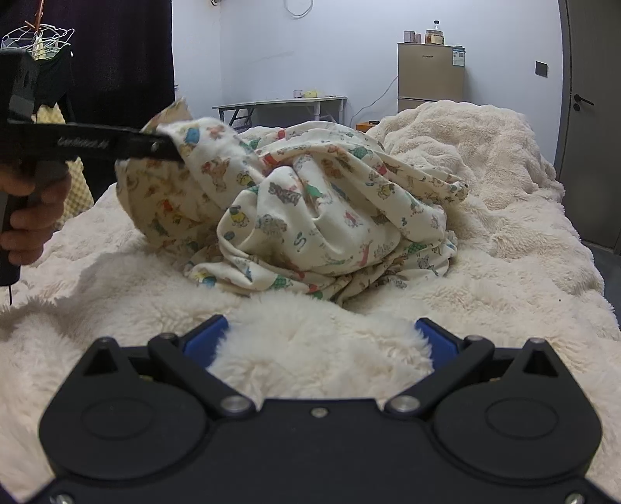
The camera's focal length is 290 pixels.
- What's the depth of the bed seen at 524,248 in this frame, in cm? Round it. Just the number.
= 30
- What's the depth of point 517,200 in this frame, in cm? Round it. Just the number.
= 44
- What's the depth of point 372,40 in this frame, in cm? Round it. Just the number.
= 158
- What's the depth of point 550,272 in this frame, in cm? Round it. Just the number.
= 26
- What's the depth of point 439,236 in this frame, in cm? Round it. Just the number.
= 25
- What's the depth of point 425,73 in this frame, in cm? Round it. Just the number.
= 124
